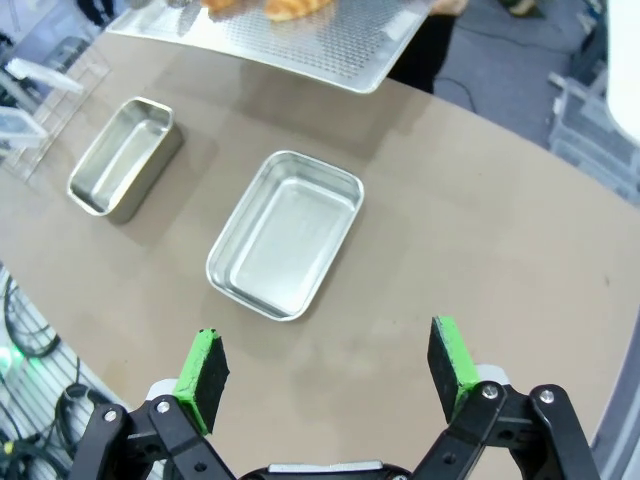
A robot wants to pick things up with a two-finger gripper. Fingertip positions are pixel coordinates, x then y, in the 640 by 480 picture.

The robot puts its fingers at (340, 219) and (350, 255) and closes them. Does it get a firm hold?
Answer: No

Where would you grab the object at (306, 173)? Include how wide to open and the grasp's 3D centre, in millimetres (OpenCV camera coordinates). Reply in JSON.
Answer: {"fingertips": [[229, 211], [257, 228]], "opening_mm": 45, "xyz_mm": [-95, -34, 441]}

